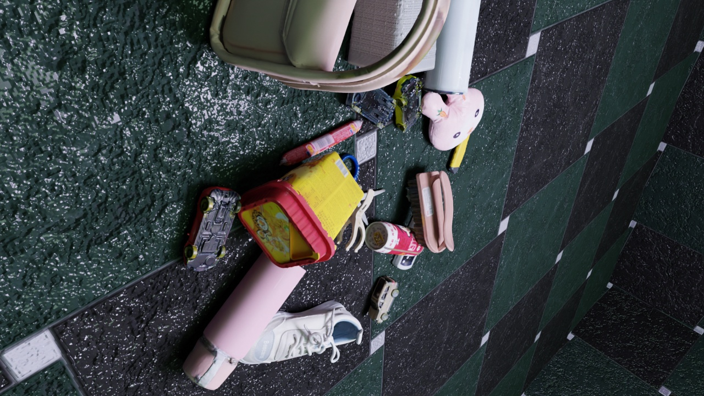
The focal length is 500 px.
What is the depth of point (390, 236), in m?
0.880
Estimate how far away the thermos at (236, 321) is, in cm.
67.3
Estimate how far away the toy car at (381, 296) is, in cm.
97.8
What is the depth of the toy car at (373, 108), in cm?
71.5
